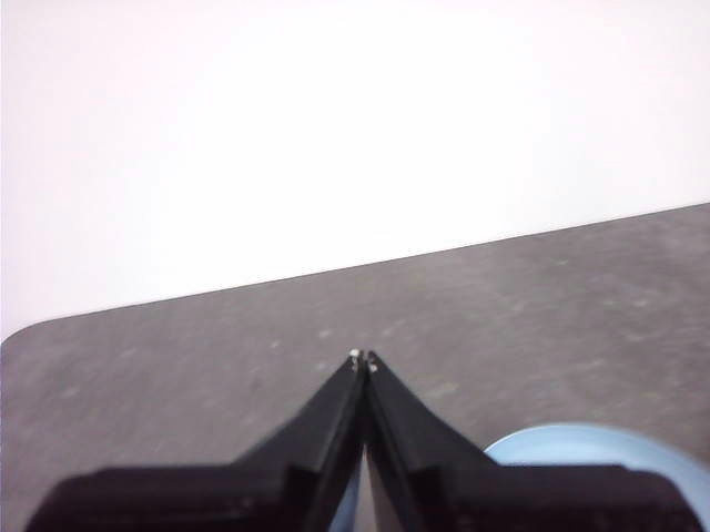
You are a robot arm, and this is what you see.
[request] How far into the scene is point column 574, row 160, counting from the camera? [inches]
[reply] It's about 33.0 in away.
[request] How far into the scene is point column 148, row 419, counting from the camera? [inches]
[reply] It's about 20.3 in away.
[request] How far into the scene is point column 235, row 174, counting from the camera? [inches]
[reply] It's about 28.1 in away.
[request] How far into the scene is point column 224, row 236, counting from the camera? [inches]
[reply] It's about 29.3 in away.
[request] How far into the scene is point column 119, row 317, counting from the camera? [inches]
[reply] It's about 28.4 in away.
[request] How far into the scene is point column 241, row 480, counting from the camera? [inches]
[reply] It's about 2.2 in away.
